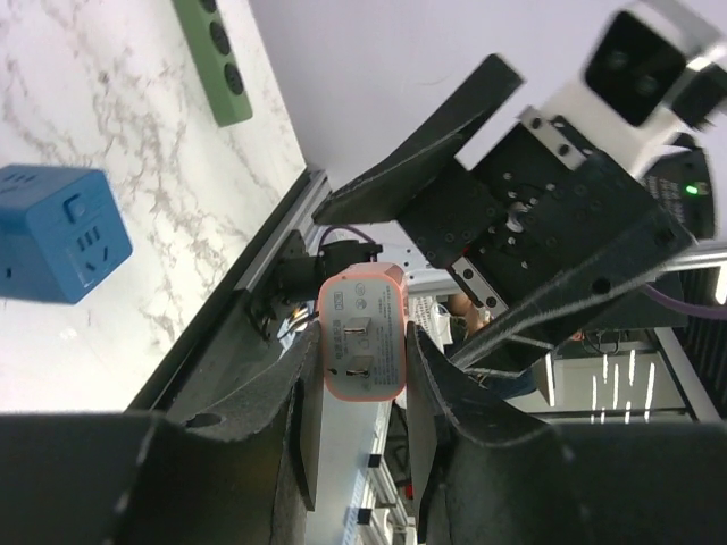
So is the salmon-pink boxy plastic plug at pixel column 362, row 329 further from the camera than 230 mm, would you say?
No.
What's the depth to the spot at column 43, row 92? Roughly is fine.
326 mm.
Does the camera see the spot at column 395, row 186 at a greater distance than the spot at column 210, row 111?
No.
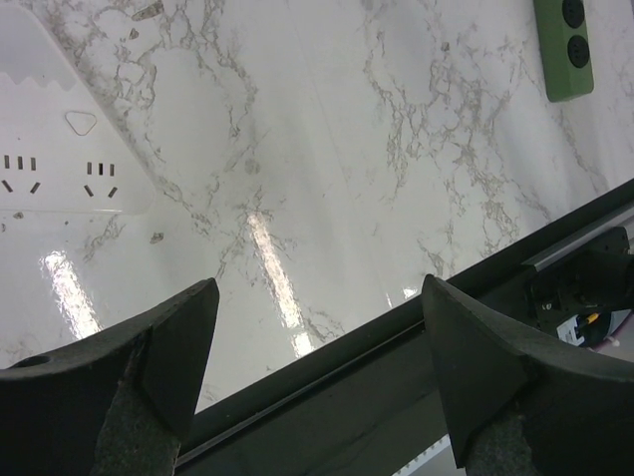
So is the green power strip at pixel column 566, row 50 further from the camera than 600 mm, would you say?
No.
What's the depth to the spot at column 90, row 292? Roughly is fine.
276 mm.
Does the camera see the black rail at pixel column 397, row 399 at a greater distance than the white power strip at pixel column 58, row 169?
Yes.
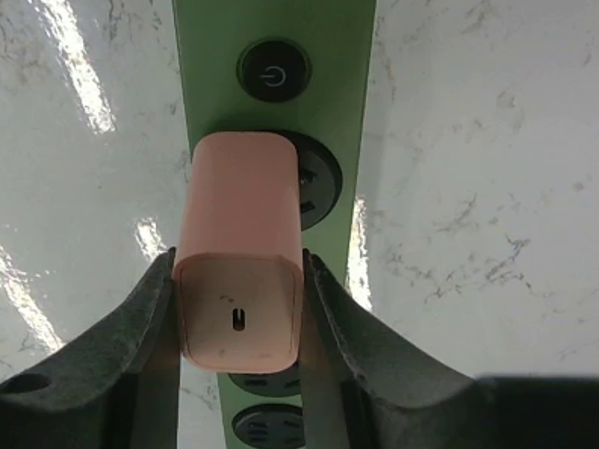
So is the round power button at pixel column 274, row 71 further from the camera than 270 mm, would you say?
No.
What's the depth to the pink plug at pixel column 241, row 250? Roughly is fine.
122 mm.
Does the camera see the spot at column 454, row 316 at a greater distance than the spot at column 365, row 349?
Yes.
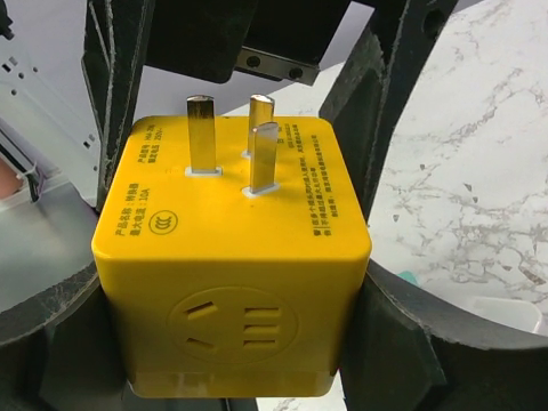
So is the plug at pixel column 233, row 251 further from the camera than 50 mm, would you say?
Yes.
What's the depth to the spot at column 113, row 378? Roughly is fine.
107 mm.
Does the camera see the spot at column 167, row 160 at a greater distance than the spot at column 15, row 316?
Yes.
